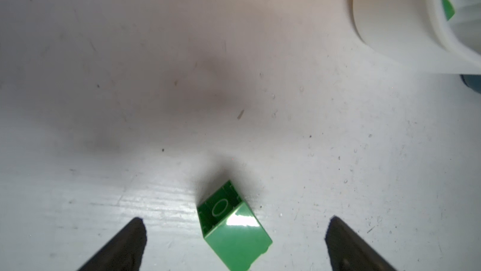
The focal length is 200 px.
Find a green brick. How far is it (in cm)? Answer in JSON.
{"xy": [234, 234], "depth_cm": 12.6}
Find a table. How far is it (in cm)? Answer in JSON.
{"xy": [74, 61], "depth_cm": 11.7}
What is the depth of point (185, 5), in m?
0.133
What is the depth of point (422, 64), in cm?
16.8
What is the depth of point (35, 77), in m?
0.113
